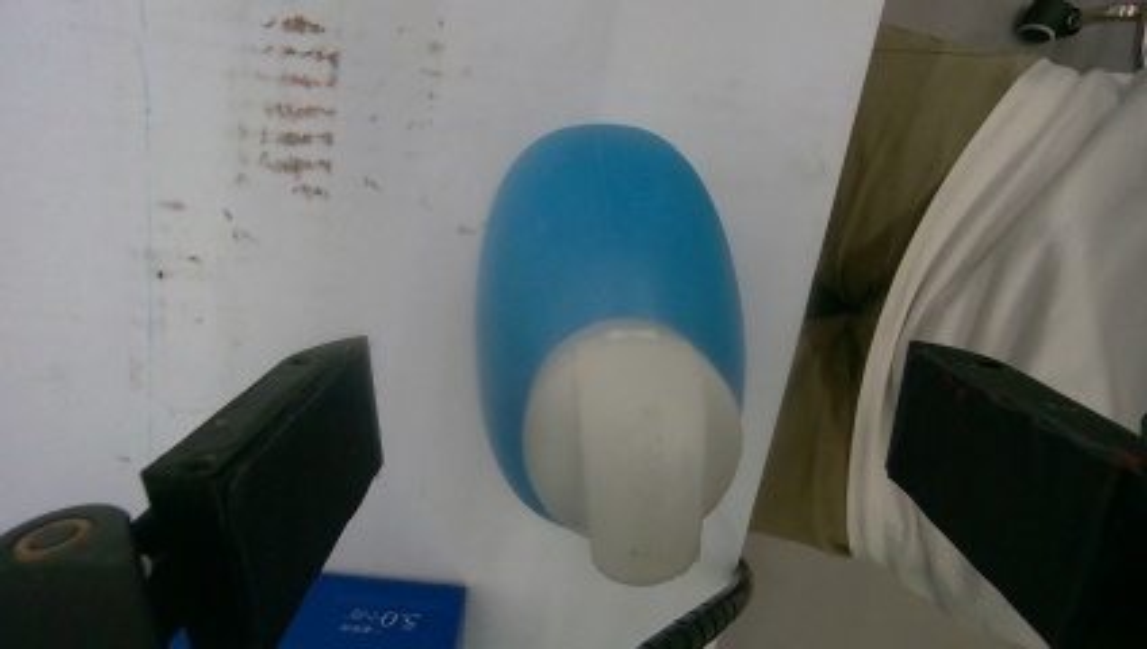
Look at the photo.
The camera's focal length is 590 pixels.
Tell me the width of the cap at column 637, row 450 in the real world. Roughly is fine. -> 3 centimeters
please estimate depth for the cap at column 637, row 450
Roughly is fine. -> 8 centimeters
